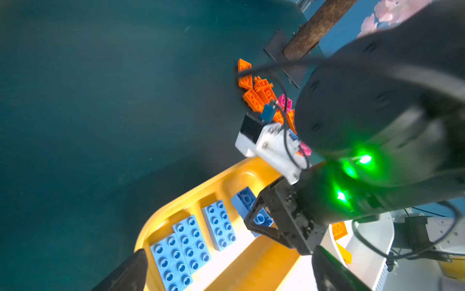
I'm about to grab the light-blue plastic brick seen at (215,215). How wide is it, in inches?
That'd be about 1.4 inches.
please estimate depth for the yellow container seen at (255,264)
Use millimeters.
It's roughly 271 millimeters from the lens.
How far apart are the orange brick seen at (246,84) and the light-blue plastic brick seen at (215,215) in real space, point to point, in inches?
10.6 inches
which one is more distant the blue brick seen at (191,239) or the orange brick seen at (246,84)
I'd go with the orange brick.
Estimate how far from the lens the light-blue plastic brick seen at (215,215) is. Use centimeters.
I'd say 24.6 centimeters.
